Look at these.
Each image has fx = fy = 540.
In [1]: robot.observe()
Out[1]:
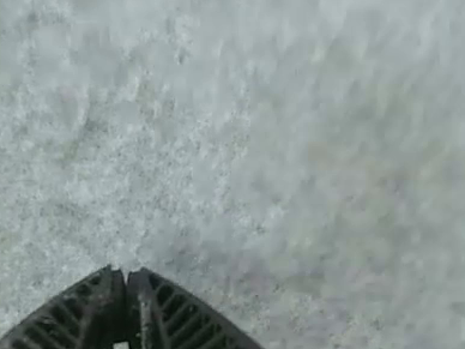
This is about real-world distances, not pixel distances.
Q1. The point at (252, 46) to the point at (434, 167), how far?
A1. 7cm

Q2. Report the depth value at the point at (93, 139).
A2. 14cm

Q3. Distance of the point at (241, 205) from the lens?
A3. 16cm

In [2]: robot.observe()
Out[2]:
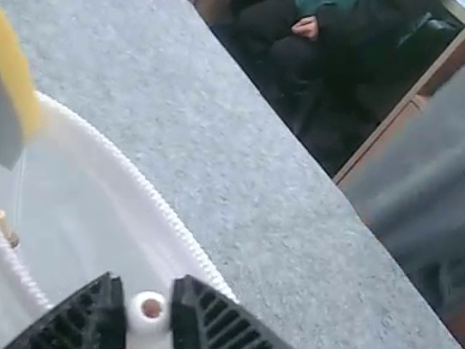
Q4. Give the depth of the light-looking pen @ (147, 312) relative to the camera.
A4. 14cm

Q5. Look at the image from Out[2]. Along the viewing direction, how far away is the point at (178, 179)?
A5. 44cm

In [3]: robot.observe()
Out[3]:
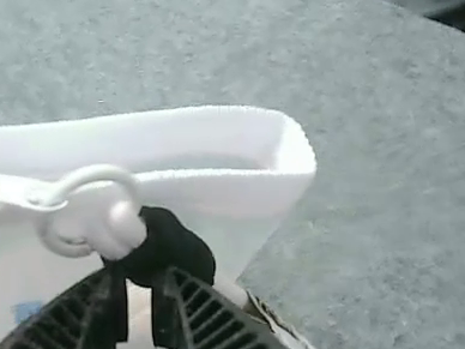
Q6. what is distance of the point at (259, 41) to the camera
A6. 46cm

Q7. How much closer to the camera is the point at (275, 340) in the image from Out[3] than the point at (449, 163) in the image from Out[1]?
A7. 7cm

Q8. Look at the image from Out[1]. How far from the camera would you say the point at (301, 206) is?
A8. 16cm

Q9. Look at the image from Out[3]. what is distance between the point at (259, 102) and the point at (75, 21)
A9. 19cm

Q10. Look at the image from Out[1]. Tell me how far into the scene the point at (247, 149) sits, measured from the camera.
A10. 16cm

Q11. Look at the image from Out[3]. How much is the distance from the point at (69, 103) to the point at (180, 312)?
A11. 33cm

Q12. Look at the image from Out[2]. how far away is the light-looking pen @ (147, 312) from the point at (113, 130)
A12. 32cm

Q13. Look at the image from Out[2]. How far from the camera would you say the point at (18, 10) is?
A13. 48cm

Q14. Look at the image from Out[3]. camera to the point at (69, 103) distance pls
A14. 42cm

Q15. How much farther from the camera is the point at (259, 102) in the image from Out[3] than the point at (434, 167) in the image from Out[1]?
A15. 24cm

